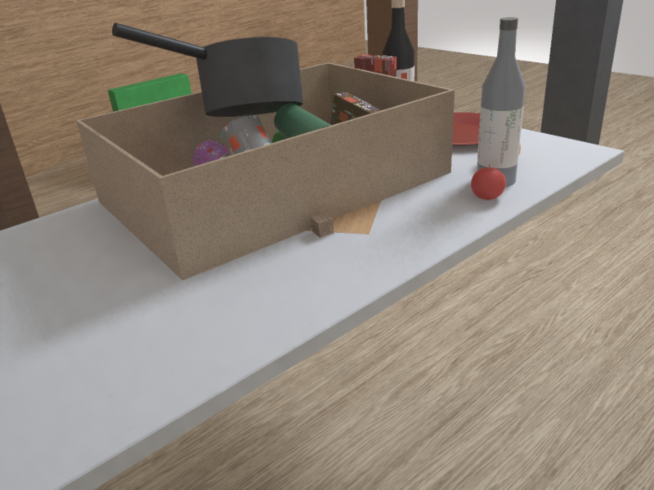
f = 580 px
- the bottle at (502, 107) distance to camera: 104cm
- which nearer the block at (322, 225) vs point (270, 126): The block at (322, 225)
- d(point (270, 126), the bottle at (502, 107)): 55cm
